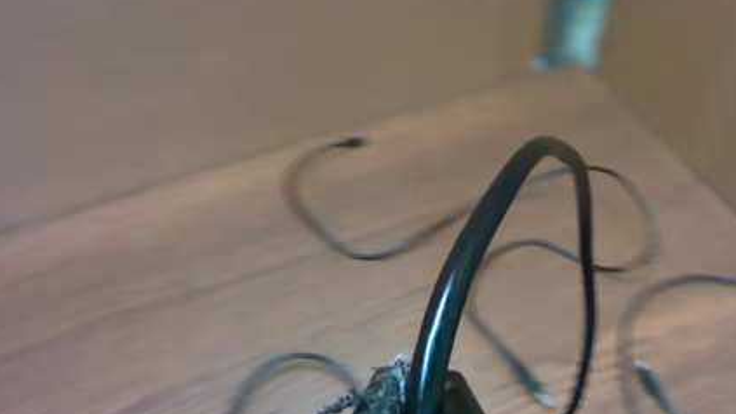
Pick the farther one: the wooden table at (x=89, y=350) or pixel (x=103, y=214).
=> pixel (x=103, y=214)
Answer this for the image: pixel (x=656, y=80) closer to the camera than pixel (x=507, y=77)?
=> yes
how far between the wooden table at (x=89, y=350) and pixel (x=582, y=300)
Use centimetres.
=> 46.6 centimeters
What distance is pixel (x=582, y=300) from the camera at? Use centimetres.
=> 52.6 centimeters
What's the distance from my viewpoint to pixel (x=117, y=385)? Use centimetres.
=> 53.2 centimeters
